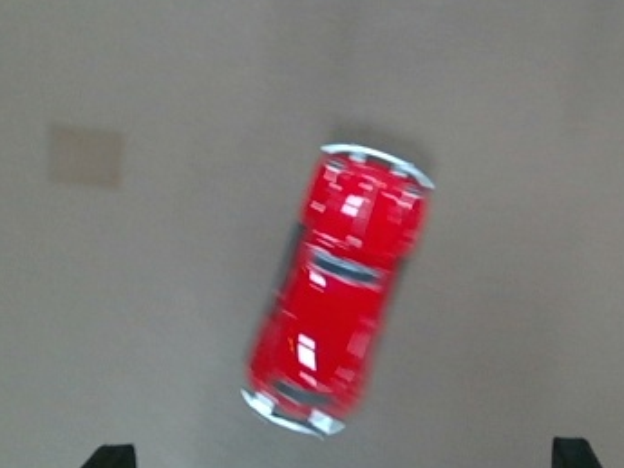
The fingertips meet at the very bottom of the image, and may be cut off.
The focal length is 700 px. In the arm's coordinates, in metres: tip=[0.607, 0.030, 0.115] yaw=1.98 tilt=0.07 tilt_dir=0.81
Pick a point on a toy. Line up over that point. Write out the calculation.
Toy: pixel (337, 293)
Where the gripper would land: (358, 317)
Error right in the image: about -0.008 m
Error up in the image: about 0.010 m
Image right, in the arm's axes = (cos(yaw), sin(yaw)) = (cos(1.98), sin(1.98)) = (-0.398, 0.917)
Image up, in the arm's axes = (-sin(yaw), cos(yaw)) = (-0.917, -0.398)
Move = error right * image right + error up * image up = -0.008 * (-0.398, 0.917) + 0.010 * (-0.917, -0.398) = (-0.006, -0.011) m
Target = tip + move = (0.607, 0.030) + (-0.006, -0.011) = (0.601, 0.019) m
Length of the move = sqrt((-0.006)^2 + (-0.011)^2) = 0.013 m
Lined up before moving (within 0.02 m)? 0.013 < 0.02, so yes
